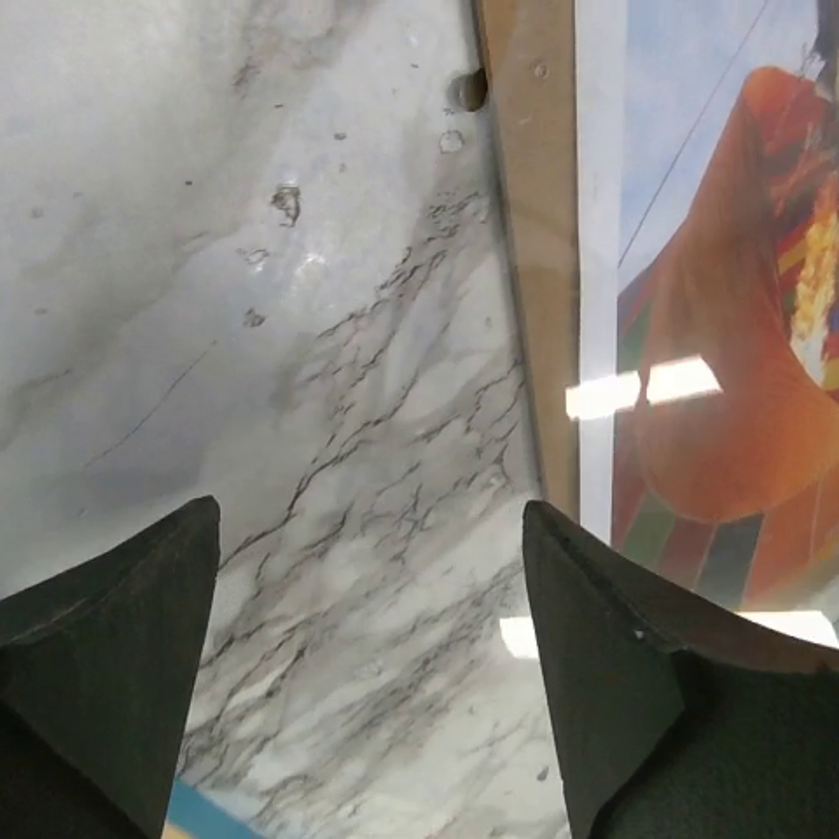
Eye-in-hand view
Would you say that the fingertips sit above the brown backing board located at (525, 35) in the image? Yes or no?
no
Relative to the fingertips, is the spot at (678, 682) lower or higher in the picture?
lower
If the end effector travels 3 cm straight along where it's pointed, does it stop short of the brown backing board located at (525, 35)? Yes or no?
yes
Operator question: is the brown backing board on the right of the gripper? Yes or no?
yes
